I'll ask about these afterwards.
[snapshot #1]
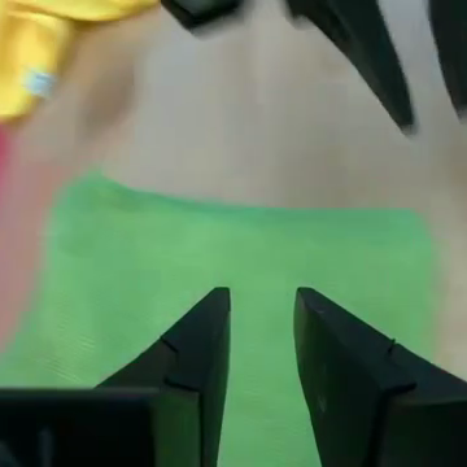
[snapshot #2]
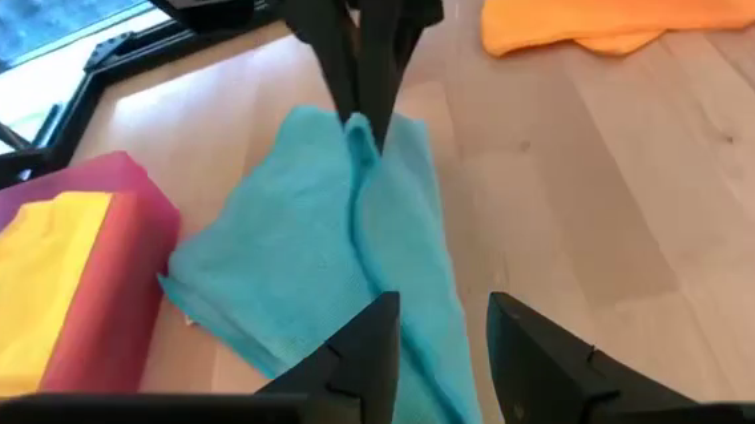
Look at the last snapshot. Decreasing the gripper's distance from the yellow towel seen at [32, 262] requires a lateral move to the left.
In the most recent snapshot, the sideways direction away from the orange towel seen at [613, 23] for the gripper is left.
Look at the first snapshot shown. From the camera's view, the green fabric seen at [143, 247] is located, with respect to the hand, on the left.
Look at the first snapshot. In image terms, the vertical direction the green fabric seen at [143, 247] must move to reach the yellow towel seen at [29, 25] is up.
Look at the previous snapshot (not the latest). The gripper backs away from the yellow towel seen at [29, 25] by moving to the right.
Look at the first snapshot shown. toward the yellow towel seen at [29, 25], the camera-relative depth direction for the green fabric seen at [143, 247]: farther
